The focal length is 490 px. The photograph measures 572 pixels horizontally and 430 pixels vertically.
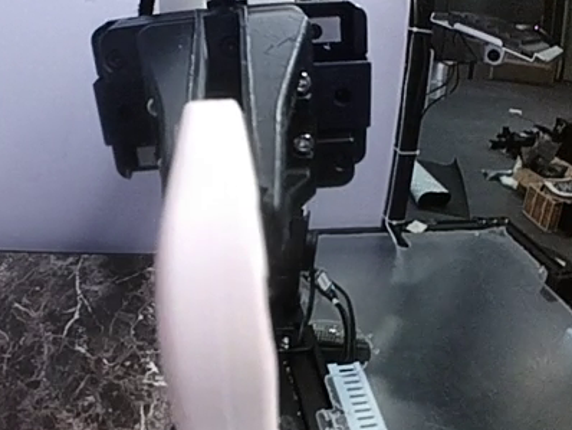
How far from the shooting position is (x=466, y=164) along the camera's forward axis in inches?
144.99

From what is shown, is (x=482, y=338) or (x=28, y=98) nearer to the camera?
(x=482, y=338)

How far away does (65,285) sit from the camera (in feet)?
2.120

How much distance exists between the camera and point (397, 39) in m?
0.733

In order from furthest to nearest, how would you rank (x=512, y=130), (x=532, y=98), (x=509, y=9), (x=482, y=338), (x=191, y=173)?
(x=532, y=98)
(x=509, y=9)
(x=512, y=130)
(x=482, y=338)
(x=191, y=173)

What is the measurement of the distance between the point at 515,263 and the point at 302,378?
478mm

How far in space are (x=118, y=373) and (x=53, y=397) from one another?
3.12 inches

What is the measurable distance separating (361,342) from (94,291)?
36.4cm

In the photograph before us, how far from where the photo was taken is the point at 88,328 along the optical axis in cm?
57.1

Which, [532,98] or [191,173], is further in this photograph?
[532,98]

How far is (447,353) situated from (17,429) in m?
0.501

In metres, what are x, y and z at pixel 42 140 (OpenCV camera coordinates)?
(-0.387, -0.116, 0.713)

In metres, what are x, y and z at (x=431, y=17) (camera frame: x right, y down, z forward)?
(0.235, -0.301, 0.708)

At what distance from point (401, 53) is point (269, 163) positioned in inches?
27.52

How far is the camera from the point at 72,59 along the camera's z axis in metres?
0.668

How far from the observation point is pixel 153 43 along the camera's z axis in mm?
143

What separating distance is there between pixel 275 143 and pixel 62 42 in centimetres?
67.2

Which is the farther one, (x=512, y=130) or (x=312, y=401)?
(x=512, y=130)

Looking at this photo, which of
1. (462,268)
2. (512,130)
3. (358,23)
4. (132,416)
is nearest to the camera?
(358,23)

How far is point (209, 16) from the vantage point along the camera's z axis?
0.152 meters

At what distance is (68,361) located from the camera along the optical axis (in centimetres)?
50.9

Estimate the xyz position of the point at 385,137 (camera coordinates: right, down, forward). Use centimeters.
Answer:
(16.8, -12.7, 80.9)

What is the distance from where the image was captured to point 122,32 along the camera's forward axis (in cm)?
15.2
